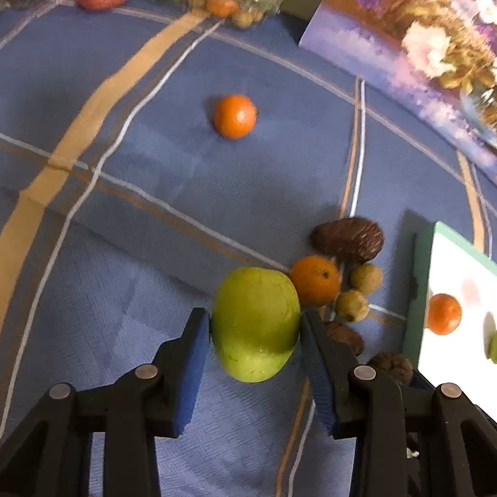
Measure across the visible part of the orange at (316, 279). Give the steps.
Real size ≈ 3.4 cm
Opposite edges: (307, 256), (326, 303)
Size in pixels = √((326 - 307)² + (303 - 256)²) = 51 px
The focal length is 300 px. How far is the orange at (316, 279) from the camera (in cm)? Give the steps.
Depth = focal length · real size / size in pixels = 300 · 3.4 / 51 = 20.0 cm
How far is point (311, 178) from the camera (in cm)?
24.3
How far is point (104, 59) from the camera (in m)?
0.22
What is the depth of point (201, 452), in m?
0.15
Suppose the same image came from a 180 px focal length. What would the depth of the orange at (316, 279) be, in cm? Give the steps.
Depth = focal length · real size / size in pixels = 180 · 3.4 / 51 = 12.0 cm
